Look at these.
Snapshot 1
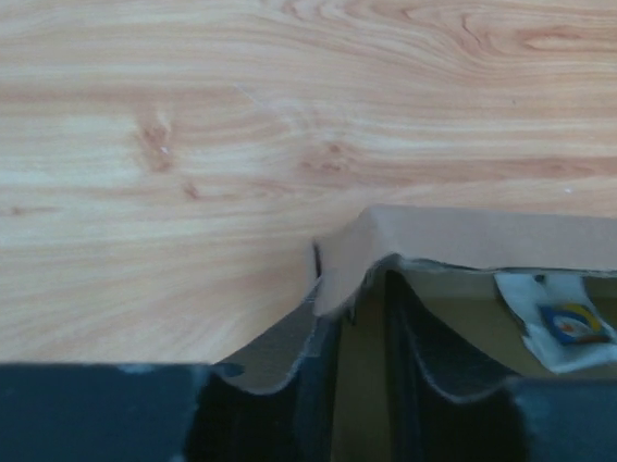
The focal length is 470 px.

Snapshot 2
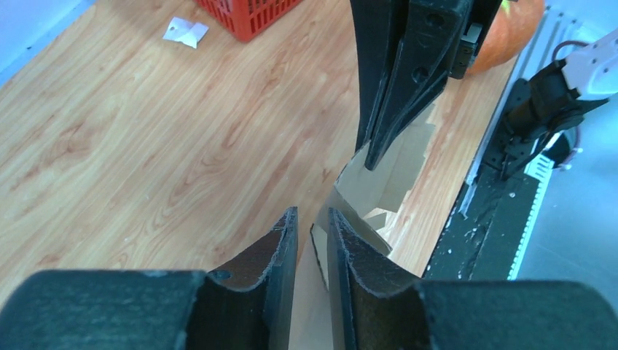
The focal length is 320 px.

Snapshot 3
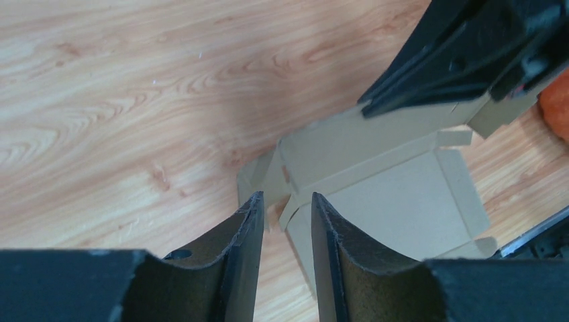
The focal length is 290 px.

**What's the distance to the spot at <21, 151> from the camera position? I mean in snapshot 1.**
0.239 metres.

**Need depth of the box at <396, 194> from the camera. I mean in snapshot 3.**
0.383 metres.

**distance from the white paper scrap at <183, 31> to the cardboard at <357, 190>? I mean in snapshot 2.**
0.489 metres.

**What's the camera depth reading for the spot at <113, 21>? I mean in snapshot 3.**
0.344 metres.

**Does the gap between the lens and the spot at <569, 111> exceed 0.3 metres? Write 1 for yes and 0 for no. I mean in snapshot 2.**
1

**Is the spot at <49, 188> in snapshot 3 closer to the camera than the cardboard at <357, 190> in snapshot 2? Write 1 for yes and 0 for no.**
0

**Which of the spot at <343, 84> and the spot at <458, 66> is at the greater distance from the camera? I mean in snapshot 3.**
The spot at <343, 84>.

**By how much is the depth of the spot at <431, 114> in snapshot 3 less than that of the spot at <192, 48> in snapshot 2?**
0.276 metres.

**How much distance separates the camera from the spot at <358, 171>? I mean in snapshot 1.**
0.257 metres.

